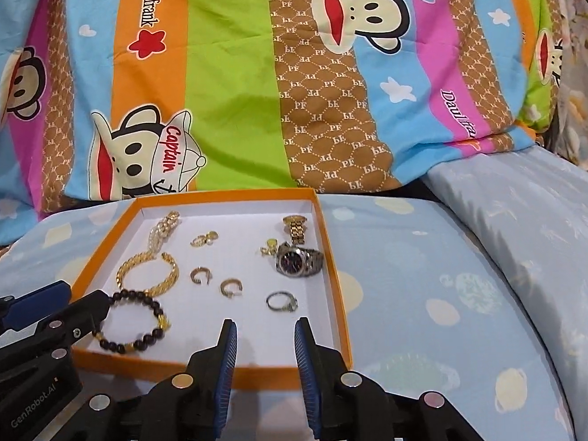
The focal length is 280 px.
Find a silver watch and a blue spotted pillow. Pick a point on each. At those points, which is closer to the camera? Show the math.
Silver watch: pixel (299, 264), depth: about 22.4 cm
Blue spotted pillow: pixel (442, 318), depth: about 18.1 cm
Depths: 18.1 < 22.4
Answer: blue spotted pillow
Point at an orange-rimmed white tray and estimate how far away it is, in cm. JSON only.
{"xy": [336, 304], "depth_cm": 17.7}
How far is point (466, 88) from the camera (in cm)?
36.6
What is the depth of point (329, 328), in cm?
18.7
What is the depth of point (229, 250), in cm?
26.3
